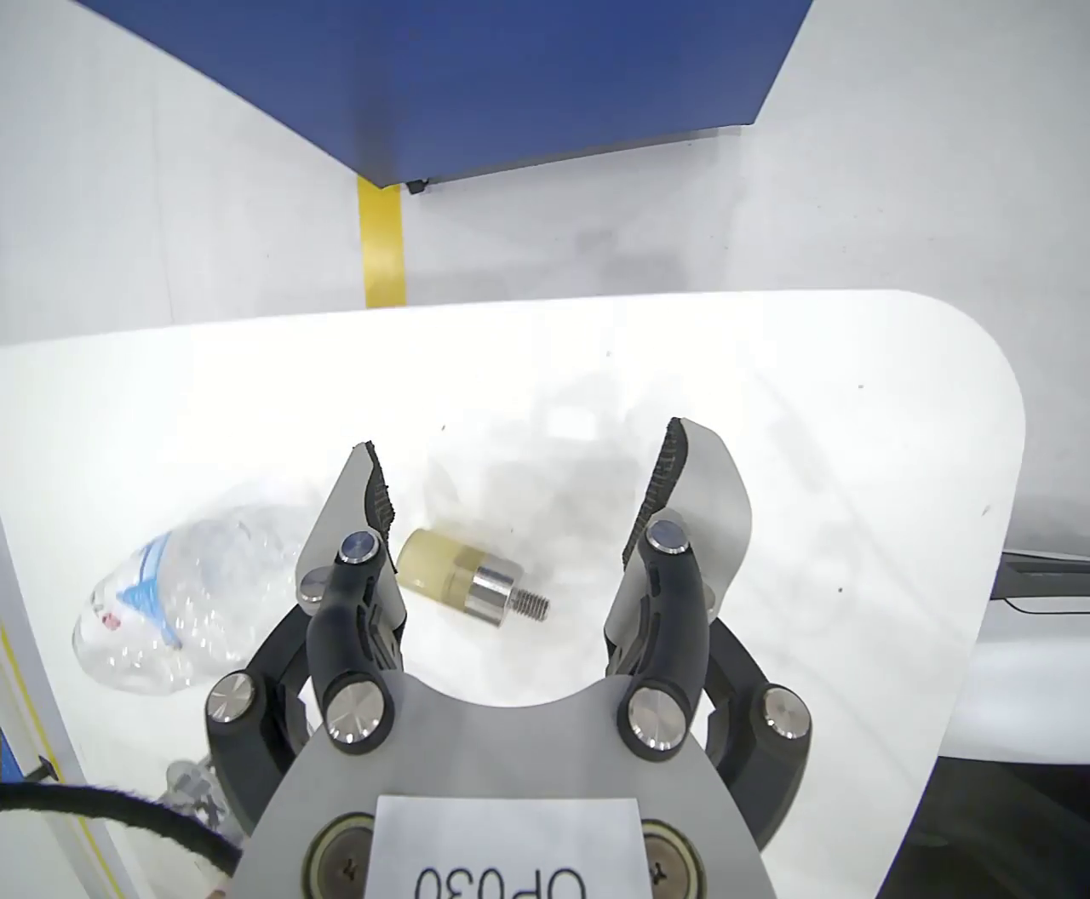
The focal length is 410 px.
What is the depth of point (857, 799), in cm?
13.3
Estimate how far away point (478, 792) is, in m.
0.048
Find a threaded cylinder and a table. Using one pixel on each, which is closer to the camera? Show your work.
Threaded cylinder: pixel (465, 580), depth: about 14.9 cm
Table: pixel (765, 383), depth: about 12.4 cm
Compare the depths: 12.4 < 14.9
Closer: table
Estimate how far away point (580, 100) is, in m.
0.489
